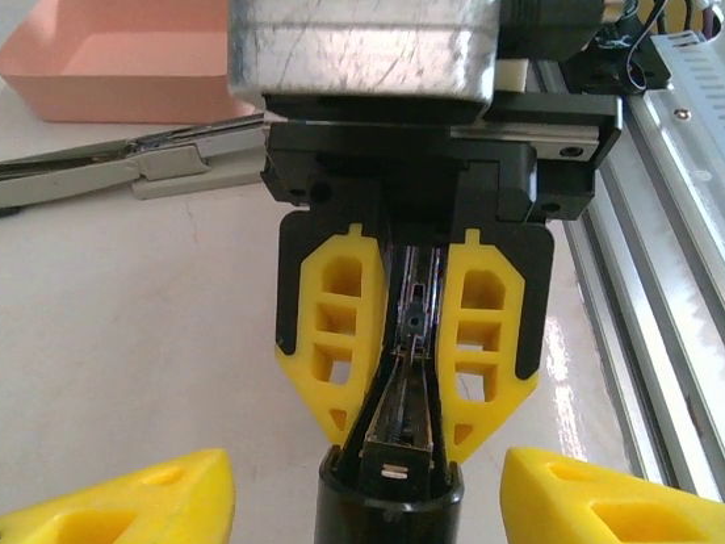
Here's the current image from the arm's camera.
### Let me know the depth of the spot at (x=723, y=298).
Depth: 26.9 centimetres.

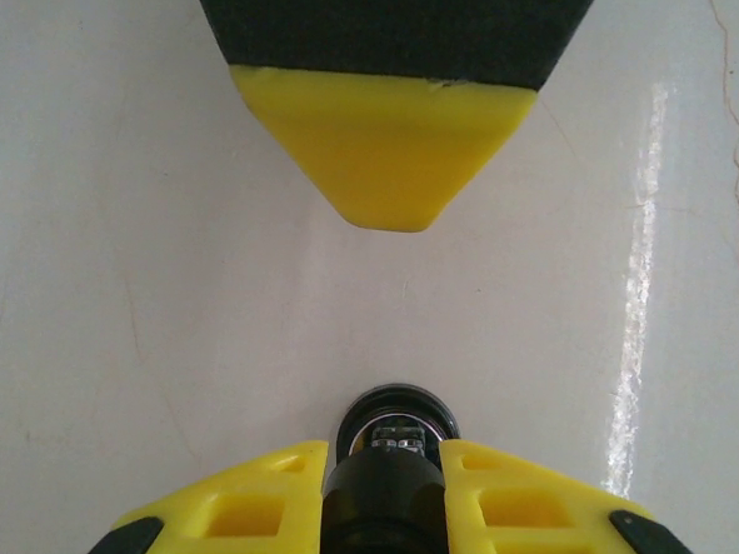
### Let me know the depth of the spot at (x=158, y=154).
Depth: 16.4 centimetres.

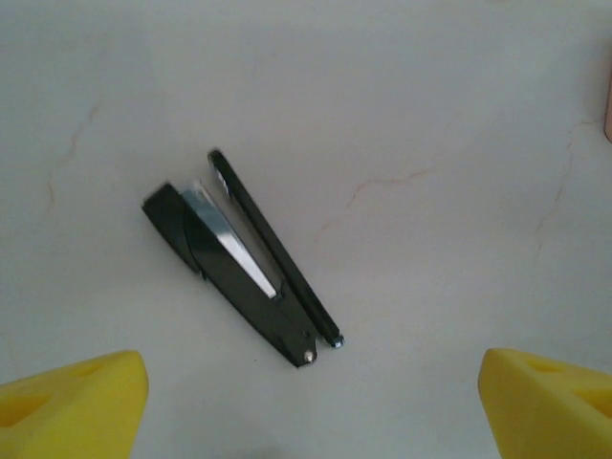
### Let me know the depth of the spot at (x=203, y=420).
Depth: 22.0 centimetres.

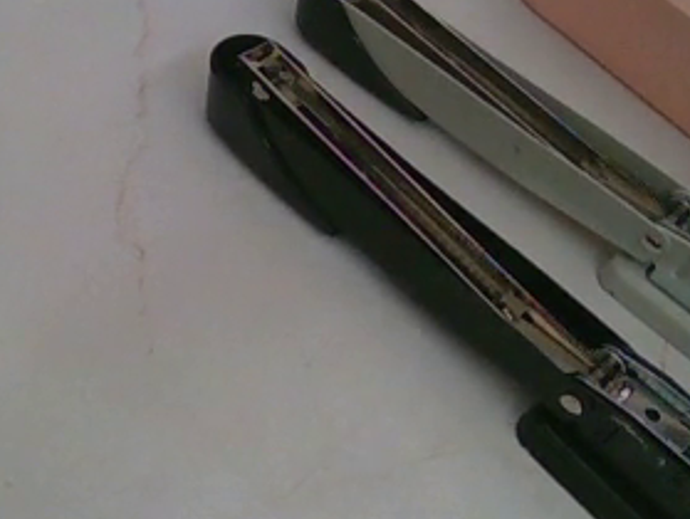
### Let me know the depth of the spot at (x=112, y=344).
Depth: 25.9 centimetres.

